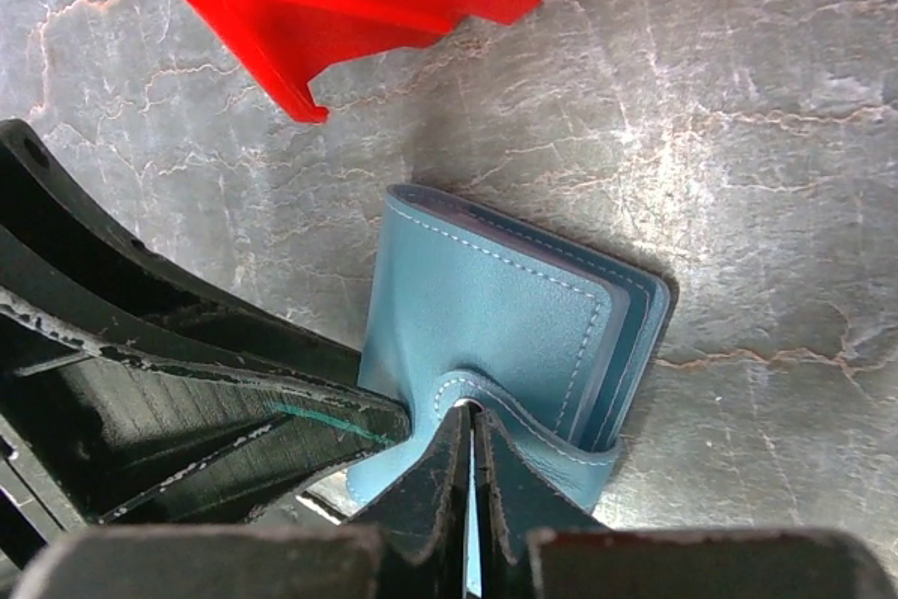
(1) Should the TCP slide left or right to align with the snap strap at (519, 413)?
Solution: Right
